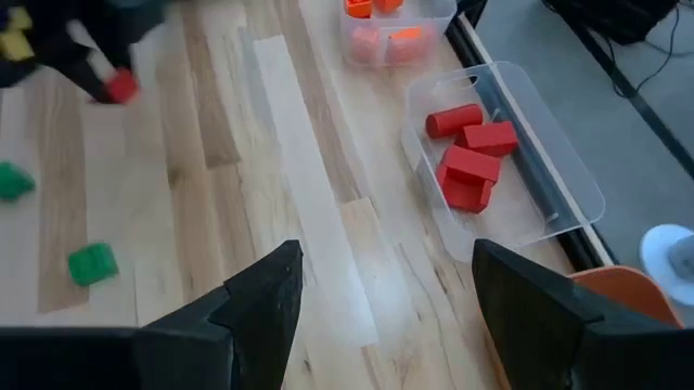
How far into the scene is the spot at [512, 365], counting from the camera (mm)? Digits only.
83

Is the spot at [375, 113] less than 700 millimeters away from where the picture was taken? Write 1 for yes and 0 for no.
1

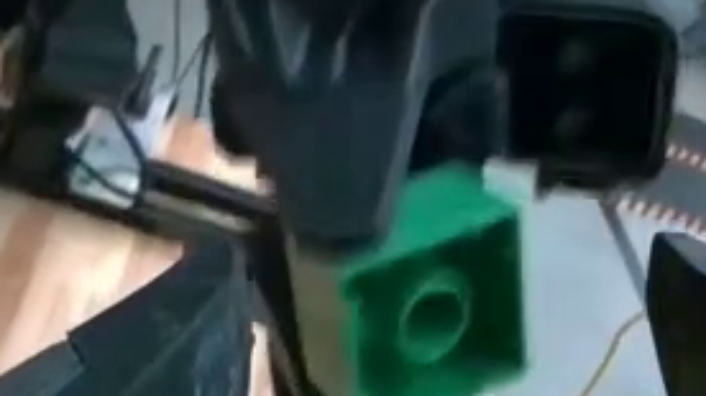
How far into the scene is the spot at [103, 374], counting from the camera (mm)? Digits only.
70

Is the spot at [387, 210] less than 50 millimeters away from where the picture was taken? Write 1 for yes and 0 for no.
0

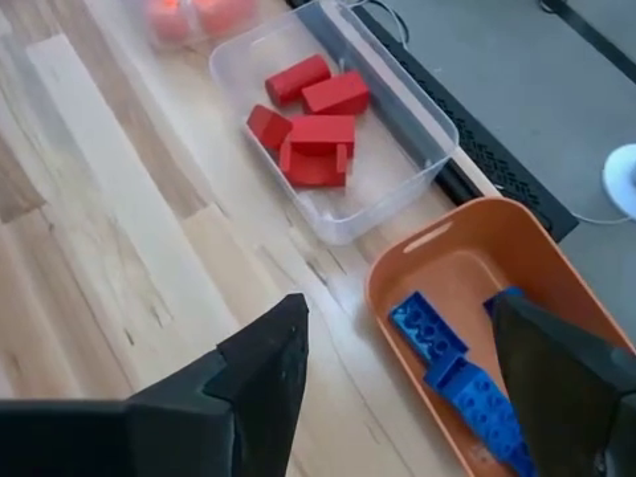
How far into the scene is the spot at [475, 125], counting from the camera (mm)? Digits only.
739

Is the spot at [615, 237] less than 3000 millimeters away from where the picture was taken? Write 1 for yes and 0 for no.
1

